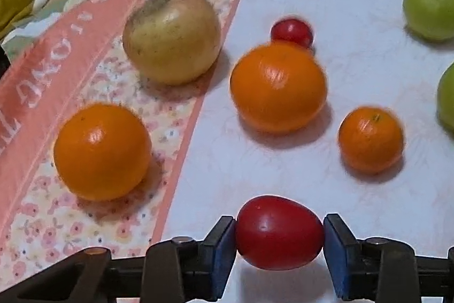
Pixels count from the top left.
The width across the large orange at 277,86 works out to five centimetres.
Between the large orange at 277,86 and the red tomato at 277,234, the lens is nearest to the red tomato.
